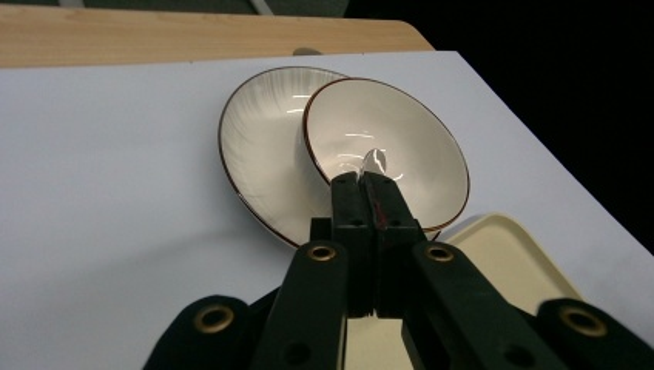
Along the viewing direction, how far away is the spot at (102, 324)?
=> 16.3 centimeters
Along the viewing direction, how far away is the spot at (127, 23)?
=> 31.0 centimeters
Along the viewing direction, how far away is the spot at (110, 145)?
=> 21.6 centimeters
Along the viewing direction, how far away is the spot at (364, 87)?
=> 23.2 centimeters
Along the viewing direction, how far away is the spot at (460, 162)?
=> 22.6 centimeters
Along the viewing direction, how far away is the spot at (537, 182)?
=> 38.2 centimeters
